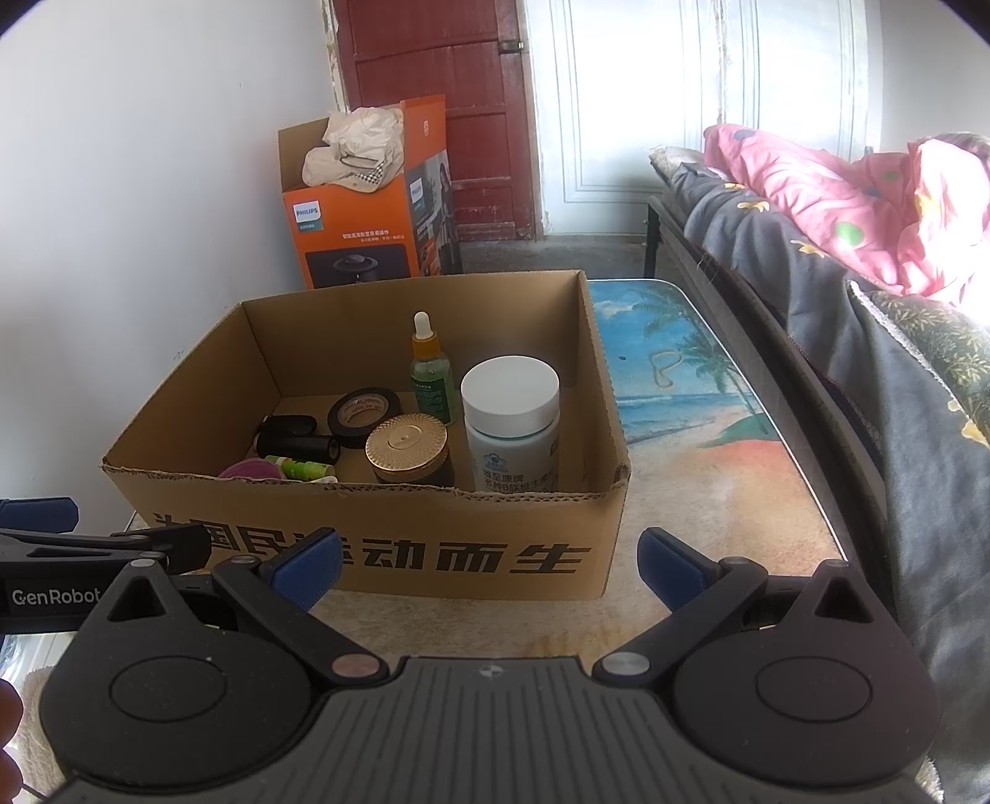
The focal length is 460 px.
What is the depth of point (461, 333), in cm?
36.6
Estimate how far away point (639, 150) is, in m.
1.633
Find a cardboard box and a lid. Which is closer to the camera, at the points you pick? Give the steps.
Cardboard box: pixel (294, 353), depth ≈ 38.7 cm
Lid: pixel (510, 394), depth ≈ 22.3 cm
Compare the depths: 22.3 < 38.7
Answer: lid
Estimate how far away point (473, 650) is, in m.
0.227
